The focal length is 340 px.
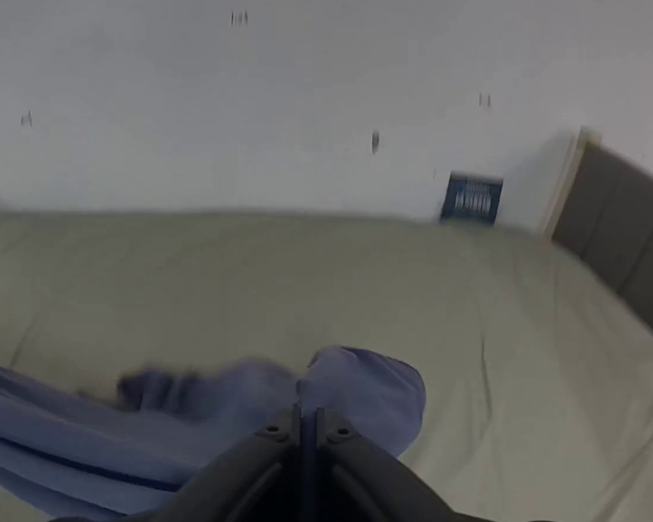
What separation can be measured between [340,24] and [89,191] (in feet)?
2.522

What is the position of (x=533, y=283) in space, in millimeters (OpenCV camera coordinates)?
(435, 46, 618)

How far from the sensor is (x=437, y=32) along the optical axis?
62.7 cm

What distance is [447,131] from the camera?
2.501ft

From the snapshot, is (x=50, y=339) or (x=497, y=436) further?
(x=50, y=339)

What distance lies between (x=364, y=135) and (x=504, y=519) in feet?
2.533

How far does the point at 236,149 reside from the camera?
0.752 metres

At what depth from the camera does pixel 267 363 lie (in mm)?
412

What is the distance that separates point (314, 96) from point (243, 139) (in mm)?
192

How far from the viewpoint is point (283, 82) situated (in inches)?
26.71

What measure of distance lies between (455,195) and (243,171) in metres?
0.560

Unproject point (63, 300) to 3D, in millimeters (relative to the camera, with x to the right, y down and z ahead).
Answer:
(-446, 65, 451)

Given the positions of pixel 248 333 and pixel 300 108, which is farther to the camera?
pixel 300 108

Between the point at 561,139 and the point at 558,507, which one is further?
the point at 561,139

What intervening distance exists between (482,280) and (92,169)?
0.982m

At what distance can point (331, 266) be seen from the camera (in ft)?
2.012

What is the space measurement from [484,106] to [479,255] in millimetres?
380

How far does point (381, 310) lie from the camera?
1.717 ft

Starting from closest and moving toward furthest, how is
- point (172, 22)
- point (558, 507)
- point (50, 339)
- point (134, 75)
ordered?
1. point (558, 507)
2. point (50, 339)
3. point (172, 22)
4. point (134, 75)

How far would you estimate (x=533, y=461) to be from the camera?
1.006ft

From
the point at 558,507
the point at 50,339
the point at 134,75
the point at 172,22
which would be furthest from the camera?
the point at 134,75

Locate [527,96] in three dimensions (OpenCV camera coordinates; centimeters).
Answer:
(52.8, -43.0, 70.8)

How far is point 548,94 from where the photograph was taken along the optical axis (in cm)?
70.2
